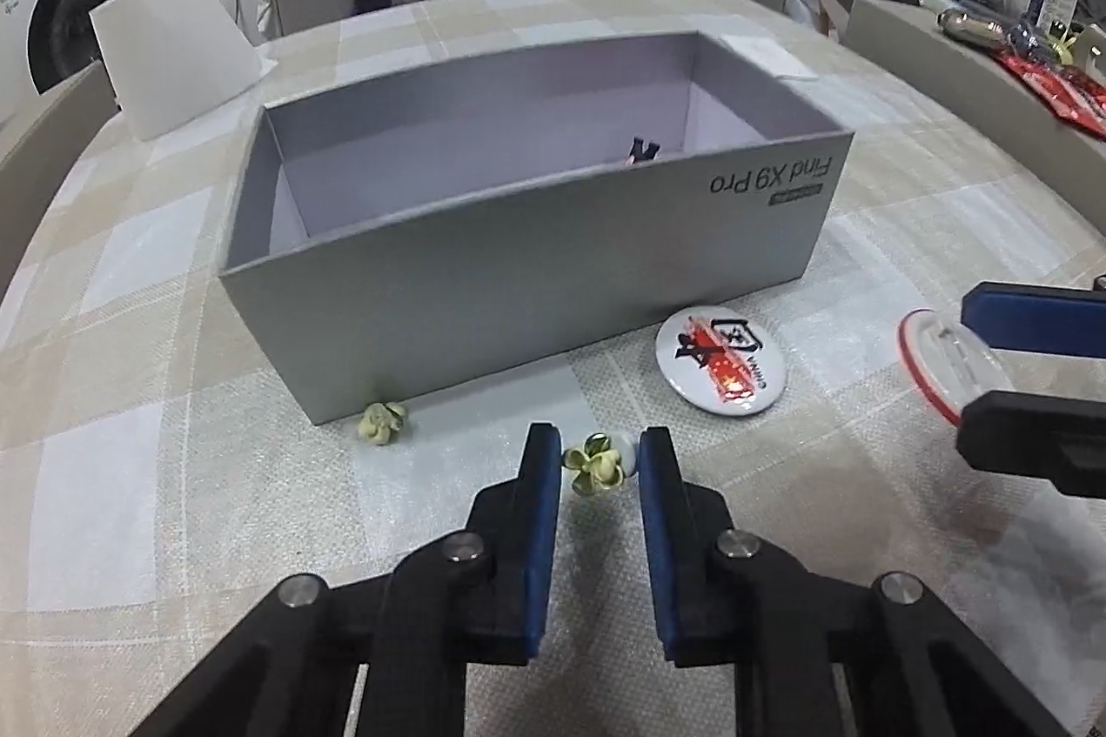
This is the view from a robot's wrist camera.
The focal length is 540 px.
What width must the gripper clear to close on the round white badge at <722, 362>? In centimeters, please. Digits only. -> 4.2
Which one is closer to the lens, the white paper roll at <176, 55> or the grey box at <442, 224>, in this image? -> grey box
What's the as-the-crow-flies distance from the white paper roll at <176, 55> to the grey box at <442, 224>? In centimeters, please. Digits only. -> 35.0
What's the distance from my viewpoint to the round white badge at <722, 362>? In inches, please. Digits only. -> 6.2
